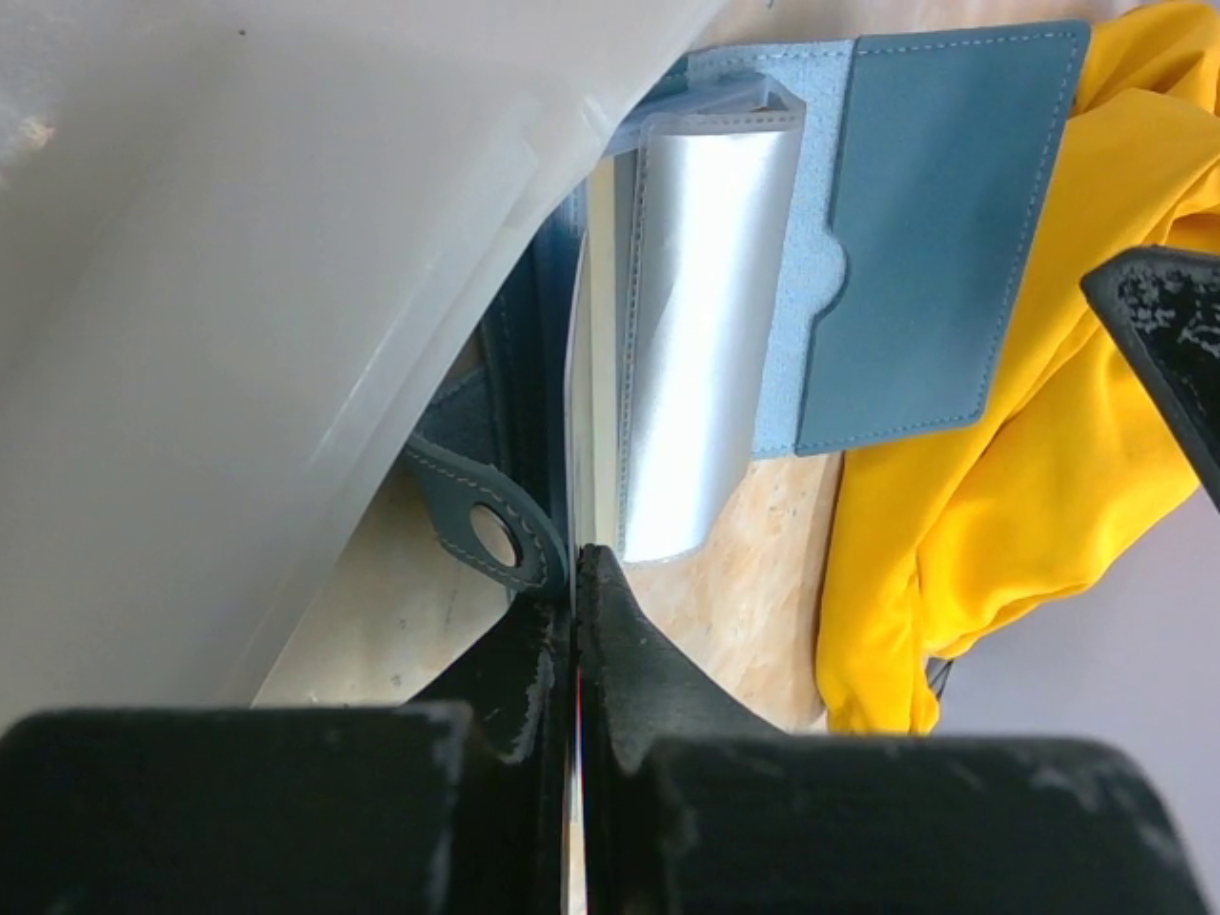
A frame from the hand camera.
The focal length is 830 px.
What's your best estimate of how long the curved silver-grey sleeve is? Roughly 89 millimeters at its longest.
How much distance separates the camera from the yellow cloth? About 304 millimeters.
